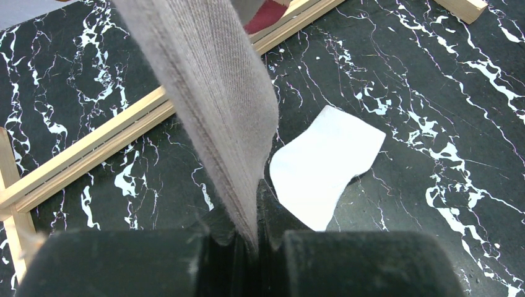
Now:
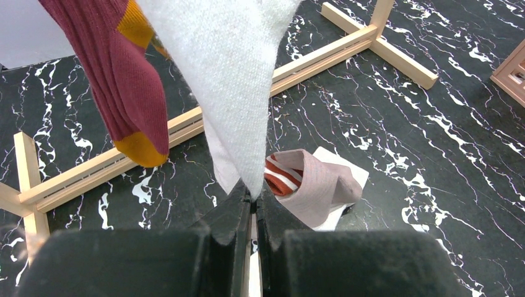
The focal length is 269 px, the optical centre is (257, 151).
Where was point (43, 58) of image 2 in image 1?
[2, 25]
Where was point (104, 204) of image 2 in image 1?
[87, 199]
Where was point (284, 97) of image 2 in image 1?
[281, 51]
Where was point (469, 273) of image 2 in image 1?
[507, 266]
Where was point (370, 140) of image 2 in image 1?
[389, 102]
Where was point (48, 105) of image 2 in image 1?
[14, 85]
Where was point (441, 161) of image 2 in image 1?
[482, 123]
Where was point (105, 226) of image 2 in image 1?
[91, 224]
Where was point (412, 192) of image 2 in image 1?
[440, 167]
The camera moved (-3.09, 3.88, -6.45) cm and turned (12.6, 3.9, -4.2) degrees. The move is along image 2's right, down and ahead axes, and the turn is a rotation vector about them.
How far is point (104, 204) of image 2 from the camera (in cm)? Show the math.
Match in image 1: (87, 199)
Lens distortion: small
Corrected for the turn = (87, 199) rotated by (-12.6, -3.9, 4.2) degrees = (42, 252)
Shift in x = 42 − 104 = -62 px
Pixels from centre = 42 − 257 = -215 px
Depth = (focal length × move right − pixels from centre × move ahead) ÷ shift = (269 × (-3.09) − (-215) × (-6.45)) ÷ (-62) = (-831.21 − 1386.75) ÷ (-62) = -2217.96 ÷ (-62) = 35.8 cm
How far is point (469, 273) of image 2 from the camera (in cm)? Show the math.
Match in image 1: (507, 266)
Lens distortion: small
Corrected for the turn = (507, 266) rotated by (-12.6, -3.9, 4.2) degrees = (493, 354)
Shift in y = 354 − 273 = 81 px
Pixels from centre = 354 − 151 = 203 px
Depth = (focal length × move down − pixels from centre × move ahead) ÷ shift = (269 × 3.88 − 203 × (-6.45)) ÷ 81 = (1043.72 − (-1309.35)) ÷ 81 = 2353.07 ÷ 81 = 29.1 cm
